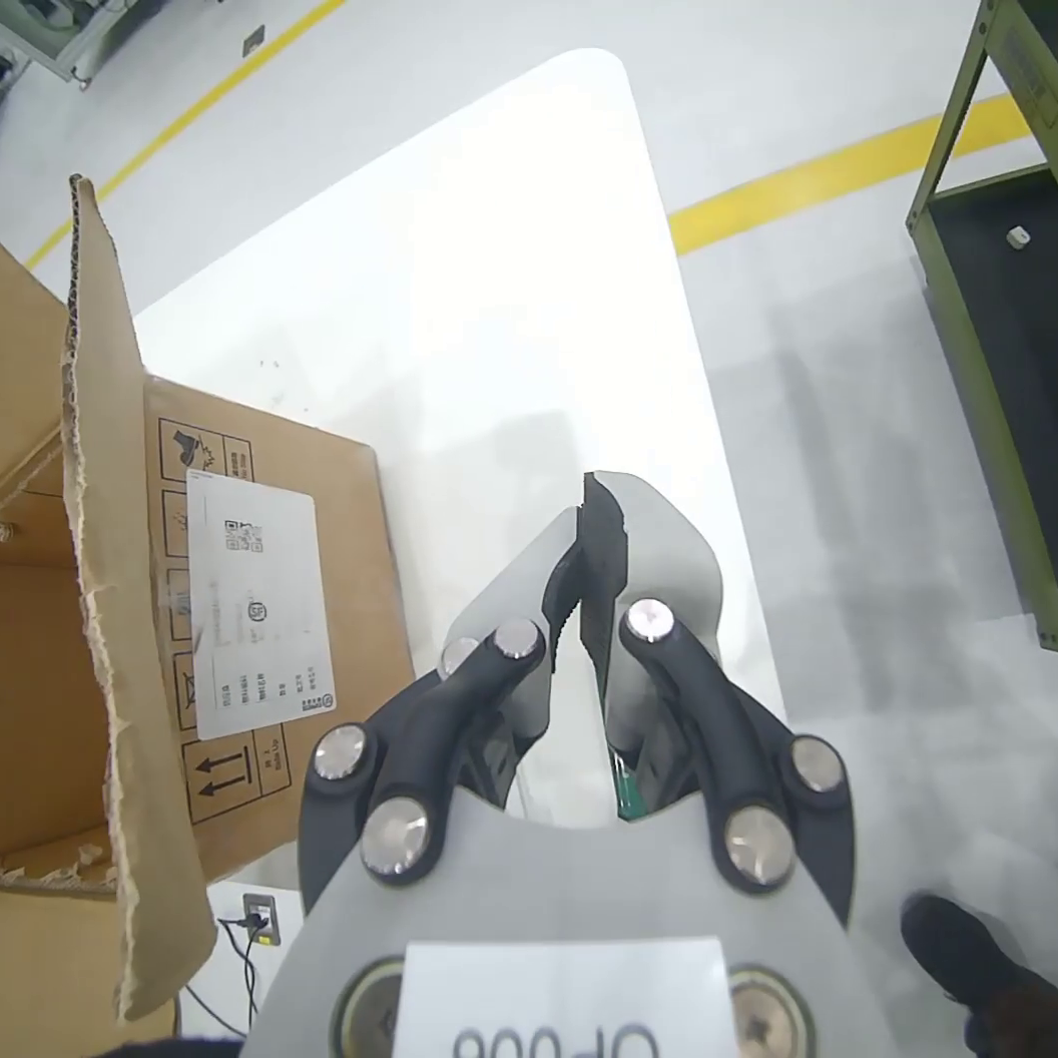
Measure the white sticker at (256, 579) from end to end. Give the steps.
Physical span ≈ 12.1 cm
Edge pixels: (250, 482), (266, 725)
Span in pixels = √((266 - 250)² + (725 - 482)²) = 244 px
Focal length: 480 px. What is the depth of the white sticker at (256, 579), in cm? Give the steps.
Distance = focal length × physical span / span in pixels = 480 × 12.1 / 244 = 23.8 cm
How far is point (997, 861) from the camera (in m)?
0.663
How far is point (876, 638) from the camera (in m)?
0.762
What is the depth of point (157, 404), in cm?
20.5
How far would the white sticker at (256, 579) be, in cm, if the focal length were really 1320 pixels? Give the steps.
Distance = focal length × physical span / span in pixels = 1320 × 12.1 / 244 = 65.5 cm
